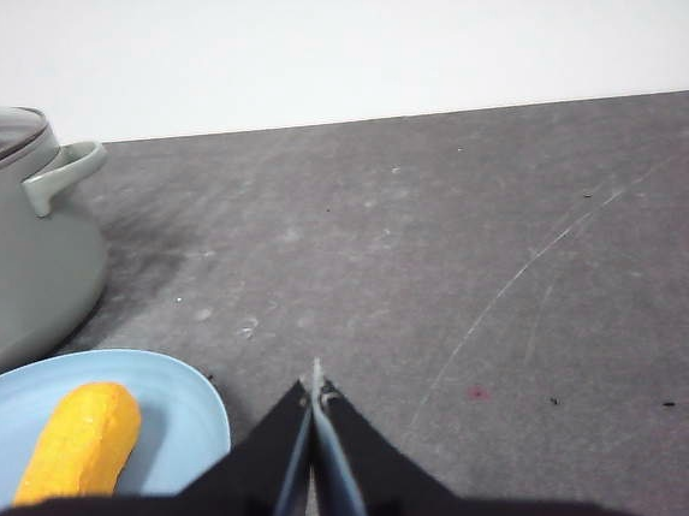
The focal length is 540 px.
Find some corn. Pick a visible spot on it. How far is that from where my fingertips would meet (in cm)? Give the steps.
Where the fingertips would meet: pixel (313, 391), depth ≈ 13.4 cm
Corn: pixel (85, 442), depth ≈ 25.2 cm
Ahead = object depth - fingertip depth = 25.2 - 13.4 = 11.8 cm
Right of the fingertips ≈ -10.5 cm
Down from the fingertips ≈ 4.6 cm
Straight-line distance = √(ahead² + right² + down²) = √(11.8² + (-10.5)² + 4.6²) = 16.5 cm
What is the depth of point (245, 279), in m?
0.436
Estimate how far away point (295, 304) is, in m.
0.394
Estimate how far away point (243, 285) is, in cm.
42.7
